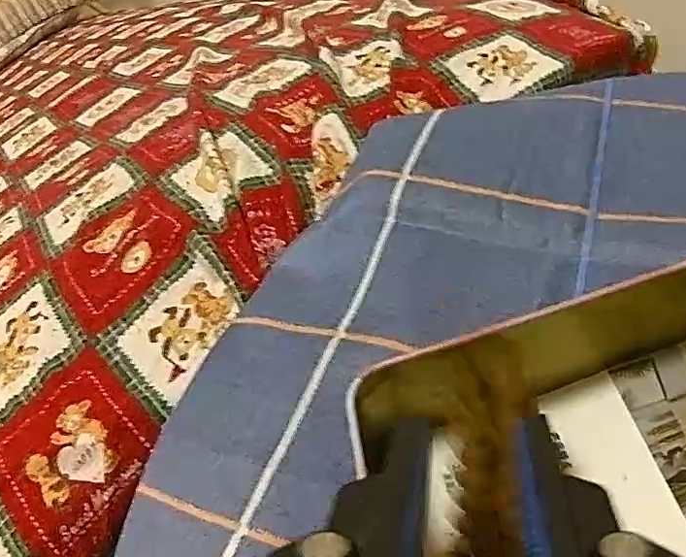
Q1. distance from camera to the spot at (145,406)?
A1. 276 millimeters

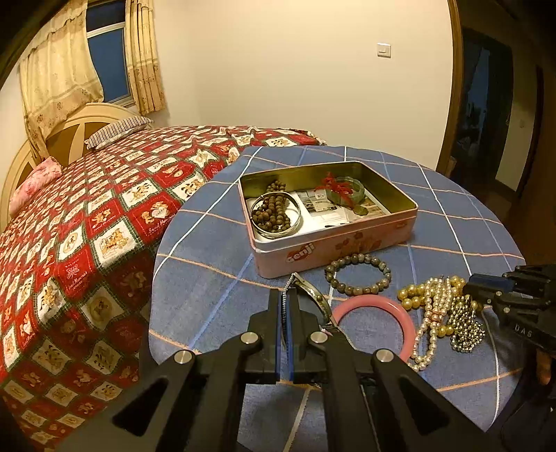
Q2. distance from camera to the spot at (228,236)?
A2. 258 millimeters

